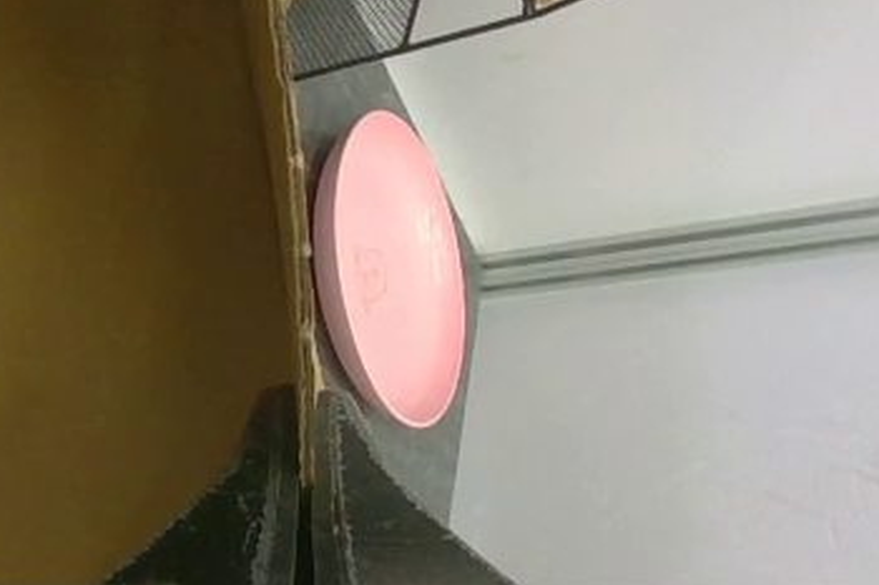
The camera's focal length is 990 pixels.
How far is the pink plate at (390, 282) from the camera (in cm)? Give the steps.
Physical size ≈ 18.7 cm
Edge pixels: (359, 125), (419, 425)
Size in pixels = √((419 − 359)² + (425 − 125)²) = 306 px
Distance from the camera = focal length × physical size ÷ size in pixels = 990 × 18.7 ÷ 306 = 60.5 cm
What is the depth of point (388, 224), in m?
0.650
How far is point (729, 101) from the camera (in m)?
0.711
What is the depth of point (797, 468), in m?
0.660
